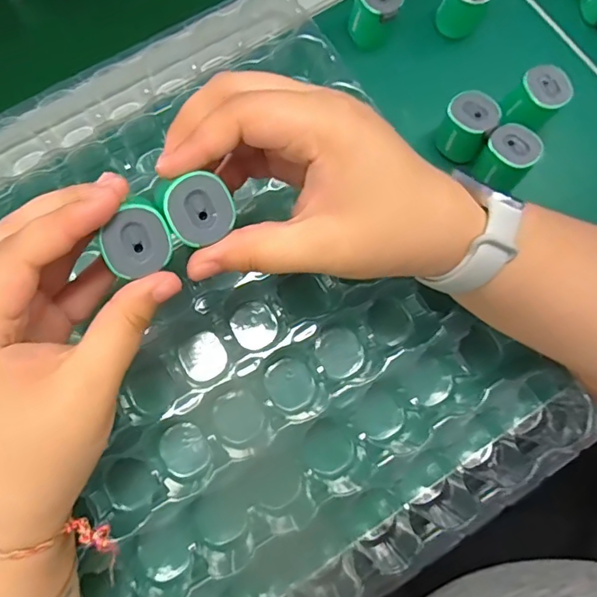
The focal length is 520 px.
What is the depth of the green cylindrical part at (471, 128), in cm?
32.6
